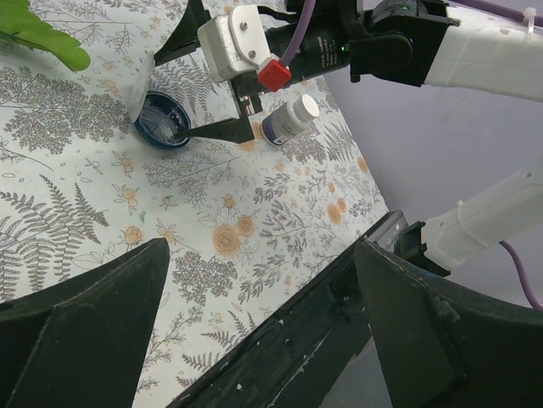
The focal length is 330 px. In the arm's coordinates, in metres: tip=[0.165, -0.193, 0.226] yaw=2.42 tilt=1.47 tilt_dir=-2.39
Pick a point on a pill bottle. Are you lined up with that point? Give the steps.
Pill bottle: at (293, 116)
Going straight down, the gripper lands at: (91, 320)
Gap right in the image ≈ 0.177 m
Gap up in the image ≈ 0.308 m
Image right, in the arm's axes = (cos(yaw), sin(yaw)) = (cos(2.42), sin(2.42)) = (-0.751, 0.661)
Image up, in the arm's axes = (-sin(yaw), cos(yaw)) = (-0.661, -0.751)
Move = gap right × image right + gap up × image up = 0.177 × (-0.751, 0.661) + 0.308 × (-0.661, -0.751) = (-0.337, -0.114) m
Goal = tip + move = (0.165, -0.193) + (-0.337, -0.114) = (-0.172, -0.307) m
Length of the move = √((-0.337)² + (-0.114)²) = 0.356 m
Lined up (within 0.02 m)? 0.356 ≥ 0.02, so no
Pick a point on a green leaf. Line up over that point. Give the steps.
Green leaf: at (21, 27)
Going straight down, the gripper lands at: (91, 320)
Gap right in the image ≈ -0.135 m
Gap up in the image ≈ 0.218 m
Image right, in the arm's axes = (cos(yaw), sin(yaw)) = (cos(2.42), sin(2.42)) = (-0.751, 0.661)
Image up, in the arm's axes = (-sin(yaw), cos(yaw)) = (-0.661, -0.751)
Move = gap right × image right + gap up × image up = -0.135 × (-0.751, 0.661) + 0.218 × (-0.661, -0.751) = (-0.043, -0.253) m
Goal = tip + move = (0.165, -0.193) + (-0.043, -0.253) = (0.122, -0.446) m
Length of the move = √((-0.043)² + (-0.253)²) = 0.257 m
Already lined up (within 0.02 m)? 0.257 ≥ 0.02, so no
